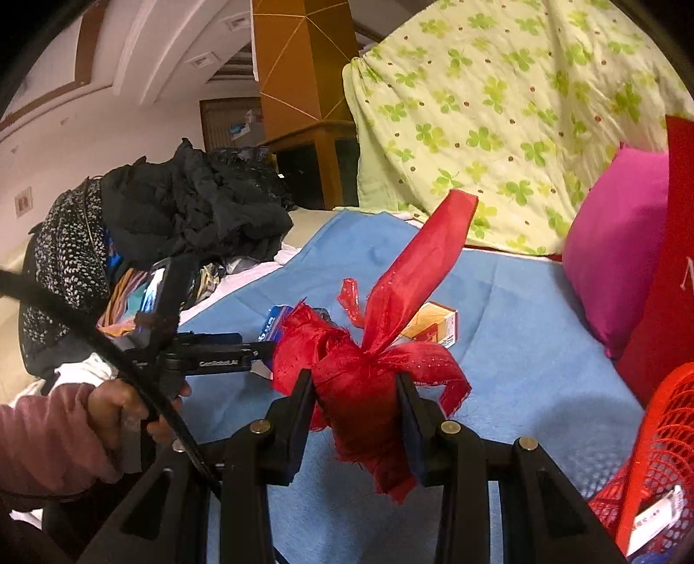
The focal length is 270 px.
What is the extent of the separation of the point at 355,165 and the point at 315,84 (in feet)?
1.388

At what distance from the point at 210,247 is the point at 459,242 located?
731 mm

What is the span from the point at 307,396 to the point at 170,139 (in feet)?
14.166

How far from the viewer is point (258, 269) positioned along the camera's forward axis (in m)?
0.754

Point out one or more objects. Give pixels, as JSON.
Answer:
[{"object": "red mesh basket", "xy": [659, 456]}]

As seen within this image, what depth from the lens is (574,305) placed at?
14.10 inches

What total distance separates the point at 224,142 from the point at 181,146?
3393 mm

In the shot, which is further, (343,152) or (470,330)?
(343,152)

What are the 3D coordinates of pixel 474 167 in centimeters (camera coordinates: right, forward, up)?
(42.4, 76.5, 47.4)

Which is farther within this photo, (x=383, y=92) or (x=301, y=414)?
(x=383, y=92)

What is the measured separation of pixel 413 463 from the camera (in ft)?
0.236

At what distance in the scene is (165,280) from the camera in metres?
0.173

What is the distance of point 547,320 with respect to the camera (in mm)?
339

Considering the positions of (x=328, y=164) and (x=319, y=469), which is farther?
(x=328, y=164)

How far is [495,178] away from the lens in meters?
0.729

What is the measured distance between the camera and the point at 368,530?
15.2 centimetres

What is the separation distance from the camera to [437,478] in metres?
0.061

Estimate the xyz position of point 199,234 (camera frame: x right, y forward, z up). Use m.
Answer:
(-0.439, 0.650, 0.200)
